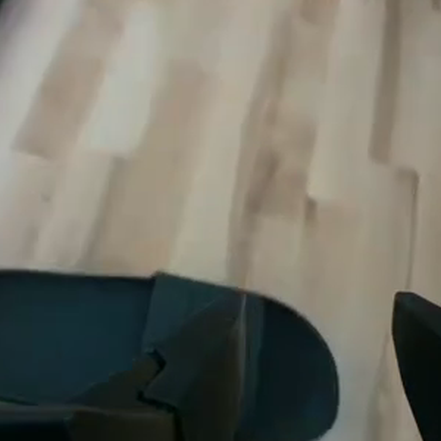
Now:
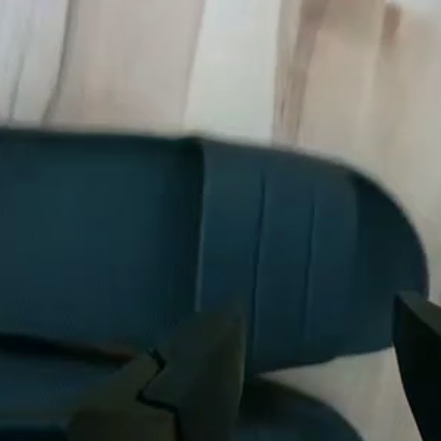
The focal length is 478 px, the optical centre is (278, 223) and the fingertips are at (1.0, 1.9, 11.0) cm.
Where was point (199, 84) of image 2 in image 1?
[176, 251]
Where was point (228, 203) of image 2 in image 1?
[165, 312]
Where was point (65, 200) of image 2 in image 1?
[77, 316]
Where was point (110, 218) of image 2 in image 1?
[103, 329]
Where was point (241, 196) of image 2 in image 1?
[179, 307]
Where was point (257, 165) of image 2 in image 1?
[188, 288]
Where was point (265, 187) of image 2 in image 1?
[191, 304]
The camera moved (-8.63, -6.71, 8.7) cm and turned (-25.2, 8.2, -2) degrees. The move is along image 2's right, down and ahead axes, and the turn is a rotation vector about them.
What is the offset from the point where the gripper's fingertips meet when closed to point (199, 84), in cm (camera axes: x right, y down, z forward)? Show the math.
In image 1: (176, 251)
Lens distortion: small
With the camera's turn undone = (176, 251) rotated by (25.2, -8.2, 2) degrees = (92, 22)
Shift in x = 92 - 199 = -107 px
Pixels from centre = 92 - 278 = -186 px
Depth = (focal length * move right - pixels from centre * move ahead) / shift = (478 * (-8.63) - (-186) * 8.7) / (-107) = (-4125.14 - (-1618.2)) / (-107) = -2506.94 / (-107) = 23.4 cm
Right of the camera = (x - centre x) * depth / focal length = (199 - 278) * 23.4 / 478 = -3.9 cm
Down from the camera = (y - centre y) * depth / focal length = (84 - 223) * 23.4 / 478 = -6.8 cm
From the fingertips = (right, down, depth) - fingertips = (-3.9, -6.8, 23.4) - (1.0, 1.9, 11.0) = (-4.9, -8.7, 12.4) cm
Is that point where the fingertips would close? no
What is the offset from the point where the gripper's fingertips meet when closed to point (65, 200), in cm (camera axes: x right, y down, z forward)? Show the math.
In image 1: (77, 316)
Lens distortion: small
With the camera's turn undone = (77, 316) rotated by (25.2, -8.2, 2) degrees = (-14, 92)
Shift in y = 92 - 200 = -108 px
Pixels from centre = 92 - 223 = -131 px
Depth = (focal length * move down - pixels from centre * move ahead) / shift = (478 * (-6.71) - (-131) * 8.7) / (-108) = (-3207.38 - (-1139.7)) / (-108) = -2067.68 / (-108) = 19.1 cm
Right of the camera = (x - centre x) * depth / focal length = (65 - 278) * 19.1 / 478 = -8.5 cm
Down from the camera = (y - centre y) * depth / focal length = (200 - 223) * 19.1 / 478 = -0.9 cm
From the fingertips = (right, down, depth) - fingertips = (-8.5, -0.9, 19.1) - (1.0, 1.9, 11.0) = (-9.5, -2.8, 8.1) cm
Is that point where the fingertips would close? no
